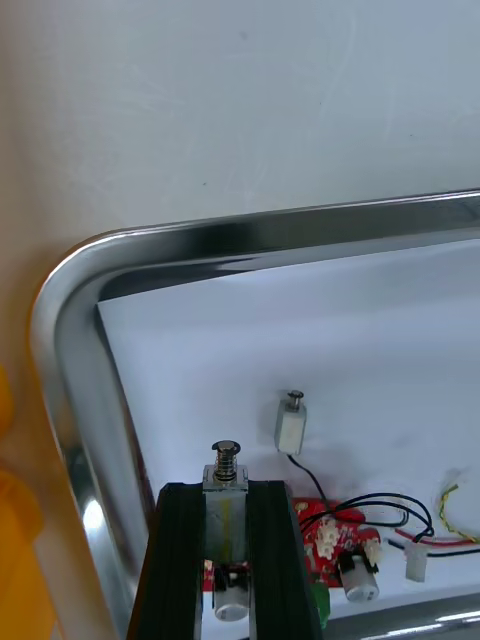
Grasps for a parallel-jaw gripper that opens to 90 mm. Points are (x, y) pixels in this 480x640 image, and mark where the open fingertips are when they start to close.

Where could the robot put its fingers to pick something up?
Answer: [[252, 415], [326, 419]]

